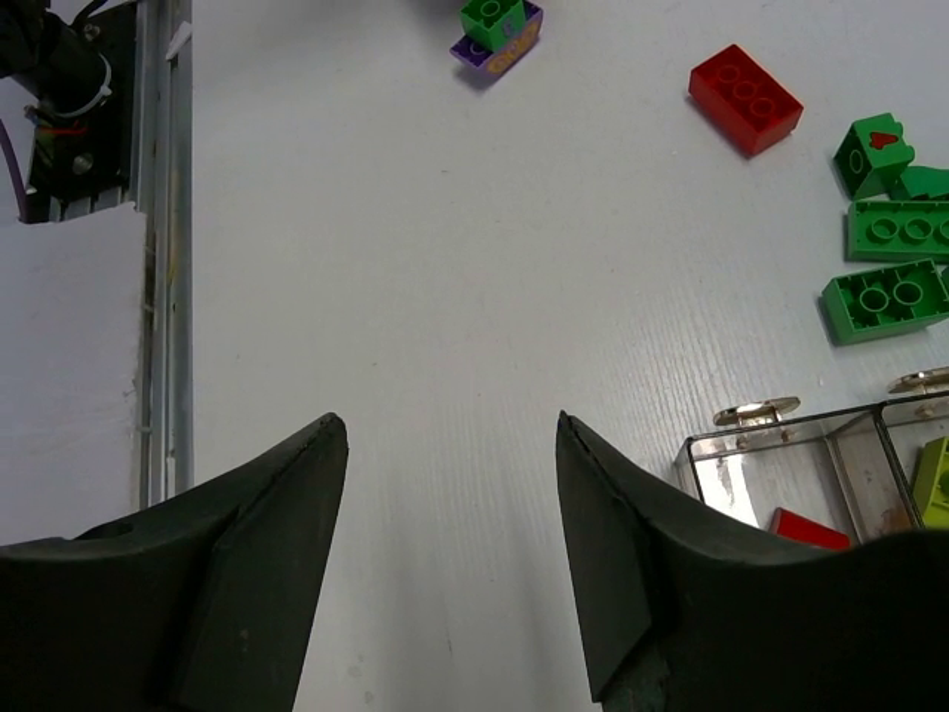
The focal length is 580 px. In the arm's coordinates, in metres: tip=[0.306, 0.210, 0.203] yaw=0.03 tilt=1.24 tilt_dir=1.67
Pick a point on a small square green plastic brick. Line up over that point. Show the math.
Small square green plastic brick: at (875, 155)
Where the gripper would land: (532, 507)
Error right in the picture: about 0.192 m
Error up in the picture: about 0.176 m
Picture right, in the arm's axes = (cos(yaw), sin(yaw)) = (cos(0.03), sin(0.03)) = (1.000, 0.030)
Picture up, in the arm's axes = (-sin(yaw), cos(yaw)) = (-0.030, 1.000)
Move = error right * picture right + error up * picture up = 0.192 * (1.000, 0.030) + 0.176 * (-0.030, 1.000) = (0.187, 0.182) m
New position = tip + move = (0.306, 0.210) + (0.187, 0.182) = (0.493, 0.392) m
Distance to move = sqrt(0.187^2 + 0.182^2) = 0.261 m
Already lined up (within 0.02 m)? 0.261 >= 0.02, so no
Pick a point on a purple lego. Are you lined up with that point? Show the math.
Purple lego: at (485, 63)
Where the gripper would land: (532, 507)
Error right in the picture: about -0.022 m
Error up in the picture: about 0.297 m
Picture right, in the arm's axes = (cos(yaw), sin(yaw)) = (cos(0.03), sin(0.03)) = (1.000, 0.030)
Picture up, in the arm's axes = (-sin(yaw), cos(yaw)) = (-0.030, 1.000)
Move = error right * picture right + error up * picture up = -0.022 * (1.000, 0.030) + 0.297 * (-0.030, 1.000) = (-0.031, 0.296) m
New position = tip + move = (0.306, 0.210) + (-0.031, 0.296) = (0.275, 0.506) m
Distance to move = sqrt((-0.031)^2 + 0.296^2) = 0.298 m
Lined up (within 0.02 m)? 0.298 >= 0.02, so no
